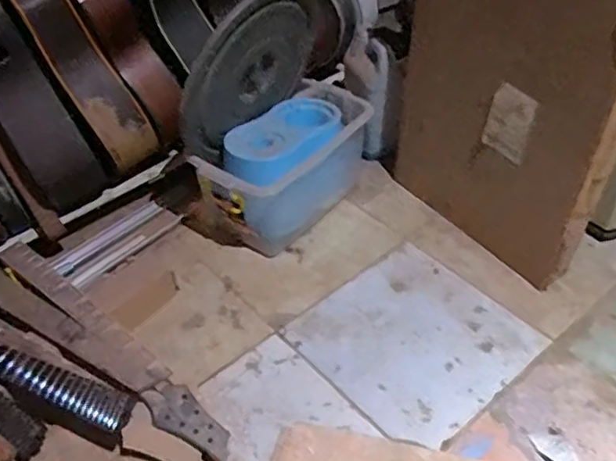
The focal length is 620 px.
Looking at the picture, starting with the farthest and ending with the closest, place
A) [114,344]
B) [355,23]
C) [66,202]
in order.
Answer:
[355,23] > [66,202] > [114,344]

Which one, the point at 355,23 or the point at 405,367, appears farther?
the point at 355,23

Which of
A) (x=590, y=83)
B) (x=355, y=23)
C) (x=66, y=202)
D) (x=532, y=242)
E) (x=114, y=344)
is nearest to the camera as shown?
(x=590, y=83)

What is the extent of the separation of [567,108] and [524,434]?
60.0cm

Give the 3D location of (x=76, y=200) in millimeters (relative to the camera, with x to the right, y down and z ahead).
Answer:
(-554, -72, 1464)

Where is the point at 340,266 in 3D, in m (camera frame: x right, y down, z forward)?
(0.073, 0.081, 1.418)

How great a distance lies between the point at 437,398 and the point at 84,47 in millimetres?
1006

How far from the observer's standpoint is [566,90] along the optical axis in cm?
116.4

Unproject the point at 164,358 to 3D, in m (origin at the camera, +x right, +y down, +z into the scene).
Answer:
(-0.288, 0.257, 1.234)

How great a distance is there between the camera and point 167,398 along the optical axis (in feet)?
3.585

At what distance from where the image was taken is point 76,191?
4.772 feet

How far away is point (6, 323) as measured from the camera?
120.1 centimetres

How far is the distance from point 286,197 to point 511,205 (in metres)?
0.491

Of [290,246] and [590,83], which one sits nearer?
[590,83]

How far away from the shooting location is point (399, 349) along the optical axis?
4.122ft

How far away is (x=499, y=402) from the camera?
115.0 cm

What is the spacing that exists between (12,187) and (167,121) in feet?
1.308

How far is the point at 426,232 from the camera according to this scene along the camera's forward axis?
59.65 inches

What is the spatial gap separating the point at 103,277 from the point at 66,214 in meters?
0.220

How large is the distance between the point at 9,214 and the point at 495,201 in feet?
3.676

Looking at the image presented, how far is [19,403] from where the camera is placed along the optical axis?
1.111m

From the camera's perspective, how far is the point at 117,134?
4.478 feet

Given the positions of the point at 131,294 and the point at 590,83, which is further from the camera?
the point at 131,294
